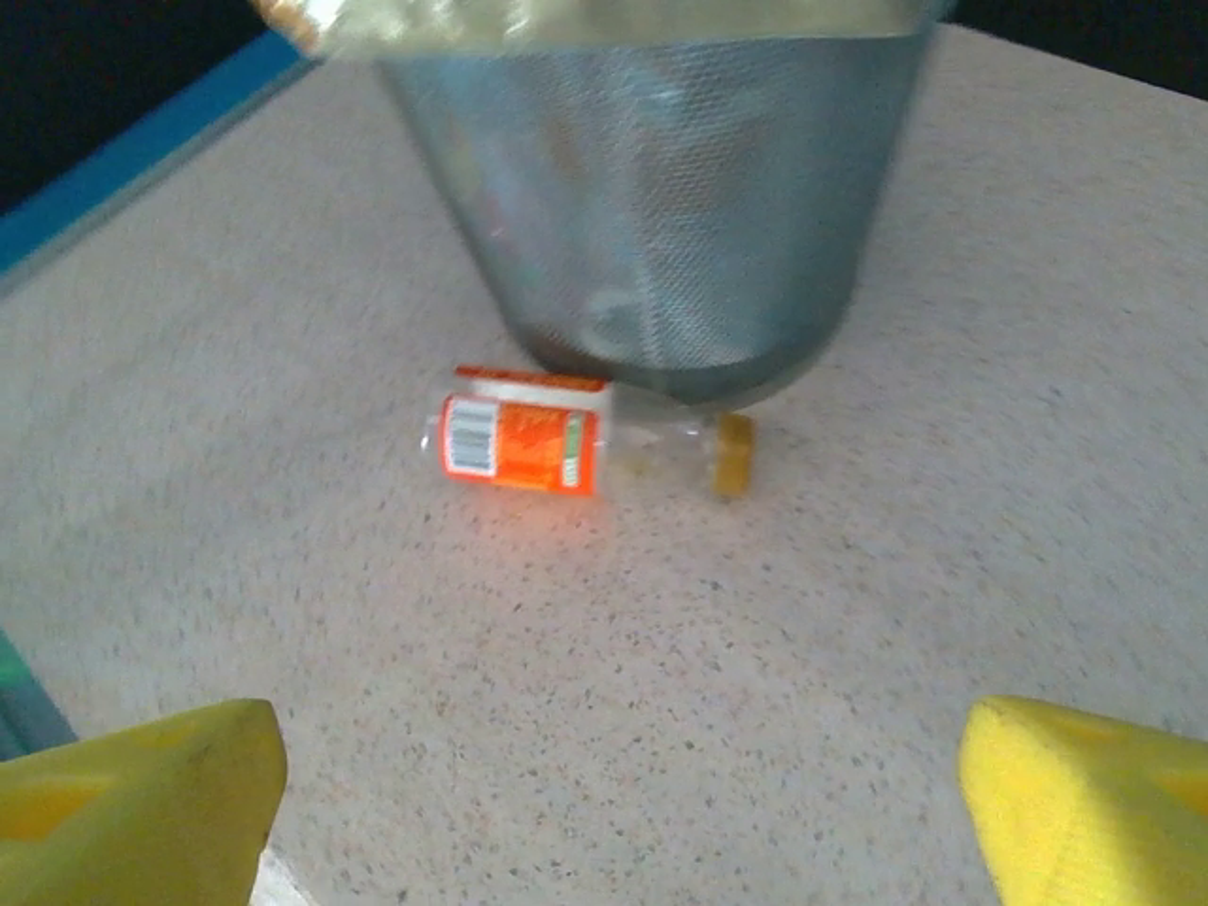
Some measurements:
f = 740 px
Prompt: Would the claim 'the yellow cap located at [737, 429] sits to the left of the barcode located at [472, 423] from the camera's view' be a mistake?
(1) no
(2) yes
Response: 2

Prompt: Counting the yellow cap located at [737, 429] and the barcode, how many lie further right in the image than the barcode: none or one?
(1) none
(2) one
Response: 2

